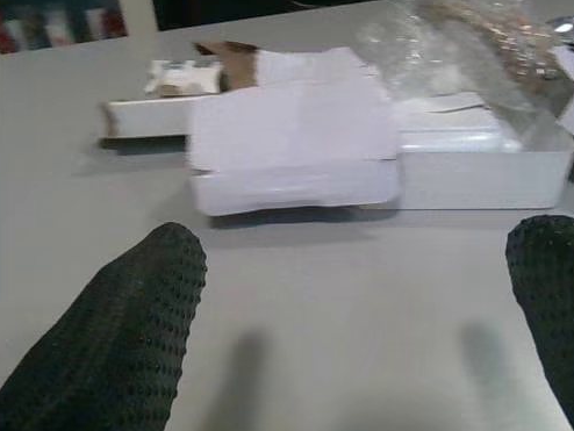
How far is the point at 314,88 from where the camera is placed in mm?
253

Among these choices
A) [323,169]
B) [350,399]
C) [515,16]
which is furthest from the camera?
[515,16]

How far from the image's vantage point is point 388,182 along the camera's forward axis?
214mm

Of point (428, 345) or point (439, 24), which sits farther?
point (439, 24)

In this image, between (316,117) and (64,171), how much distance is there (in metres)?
0.17

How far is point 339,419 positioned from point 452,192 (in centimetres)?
12.5

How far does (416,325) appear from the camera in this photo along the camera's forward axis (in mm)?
174

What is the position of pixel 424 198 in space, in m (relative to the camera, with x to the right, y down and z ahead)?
(0.067, -0.008, 0.225)

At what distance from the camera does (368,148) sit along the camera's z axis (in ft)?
0.72

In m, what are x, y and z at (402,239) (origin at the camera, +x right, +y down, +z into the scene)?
(0.054, 0.011, 0.217)

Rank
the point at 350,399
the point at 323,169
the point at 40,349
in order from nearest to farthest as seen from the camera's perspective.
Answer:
the point at 40,349, the point at 350,399, the point at 323,169

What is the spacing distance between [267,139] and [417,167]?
0.07 metres

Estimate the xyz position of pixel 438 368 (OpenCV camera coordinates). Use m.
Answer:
(0.051, 0.052, 0.157)

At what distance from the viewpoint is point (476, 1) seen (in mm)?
304

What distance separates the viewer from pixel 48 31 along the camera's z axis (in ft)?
3.15

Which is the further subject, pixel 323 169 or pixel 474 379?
pixel 323 169

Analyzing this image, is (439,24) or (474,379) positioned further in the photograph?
(439,24)

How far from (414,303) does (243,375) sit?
7.1cm

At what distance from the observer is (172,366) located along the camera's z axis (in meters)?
0.08

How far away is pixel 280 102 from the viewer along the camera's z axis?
24.4 cm

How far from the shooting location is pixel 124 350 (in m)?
0.07

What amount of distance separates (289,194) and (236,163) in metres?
0.03

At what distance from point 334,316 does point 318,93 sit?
0.404 feet
